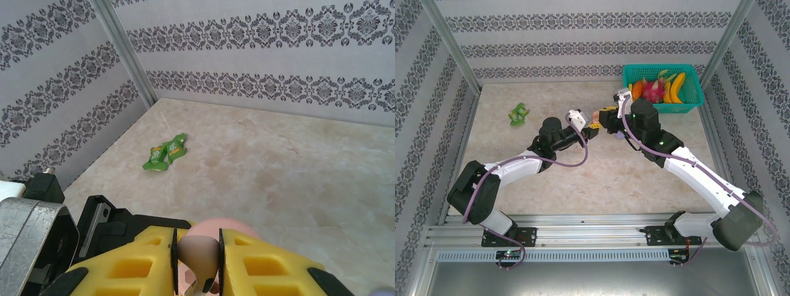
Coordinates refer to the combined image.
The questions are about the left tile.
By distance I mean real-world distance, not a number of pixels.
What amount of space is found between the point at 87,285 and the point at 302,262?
55mm

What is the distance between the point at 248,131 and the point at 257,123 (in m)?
0.034

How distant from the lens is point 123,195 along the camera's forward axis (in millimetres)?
580

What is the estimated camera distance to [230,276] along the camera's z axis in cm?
6.1

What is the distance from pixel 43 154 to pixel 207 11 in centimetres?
55.5

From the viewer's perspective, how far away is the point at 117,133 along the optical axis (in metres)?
0.821

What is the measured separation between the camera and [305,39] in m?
0.460

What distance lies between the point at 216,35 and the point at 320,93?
0.880 feet

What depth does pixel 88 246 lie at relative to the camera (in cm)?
17.5

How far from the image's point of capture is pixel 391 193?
1.279 feet

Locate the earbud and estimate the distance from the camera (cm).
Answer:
[199, 250], 8.1 cm

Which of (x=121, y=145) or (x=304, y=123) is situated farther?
(x=121, y=145)

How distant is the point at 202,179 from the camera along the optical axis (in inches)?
21.21

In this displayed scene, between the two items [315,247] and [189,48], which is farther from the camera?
[189,48]

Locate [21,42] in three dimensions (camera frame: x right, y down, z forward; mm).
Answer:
(-413, -253, 564)

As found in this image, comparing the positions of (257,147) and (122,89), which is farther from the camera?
(122,89)

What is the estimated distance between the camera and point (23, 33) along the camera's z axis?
56.3 centimetres

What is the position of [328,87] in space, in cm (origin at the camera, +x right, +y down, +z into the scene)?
(27.1, -13.1, 49.9)
